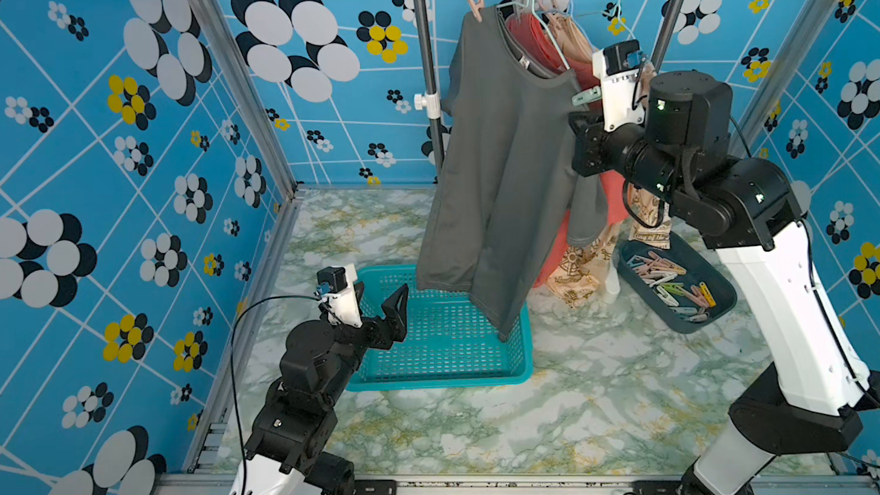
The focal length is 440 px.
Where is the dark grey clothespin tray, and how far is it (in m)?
(662, 278), 1.021 m
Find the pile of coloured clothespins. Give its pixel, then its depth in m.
(657, 273), 1.029 m
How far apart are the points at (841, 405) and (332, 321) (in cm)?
60.1
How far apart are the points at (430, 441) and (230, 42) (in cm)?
89.9
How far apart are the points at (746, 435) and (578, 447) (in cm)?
37.8
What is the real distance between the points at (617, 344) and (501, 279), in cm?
28.8
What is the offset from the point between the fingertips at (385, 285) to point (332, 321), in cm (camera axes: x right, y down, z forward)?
-6.6, 4.4, -7.1
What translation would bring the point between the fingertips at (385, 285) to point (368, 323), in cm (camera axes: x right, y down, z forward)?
-0.5, 4.0, -10.1
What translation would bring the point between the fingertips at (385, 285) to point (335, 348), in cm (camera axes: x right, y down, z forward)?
-2.2, 4.9, -19.7
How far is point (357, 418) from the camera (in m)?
0.848
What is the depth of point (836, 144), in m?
0.856
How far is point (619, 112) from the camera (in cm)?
50.6
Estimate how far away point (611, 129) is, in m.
0.507
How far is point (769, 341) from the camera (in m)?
0.438
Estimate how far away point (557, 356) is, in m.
0.926
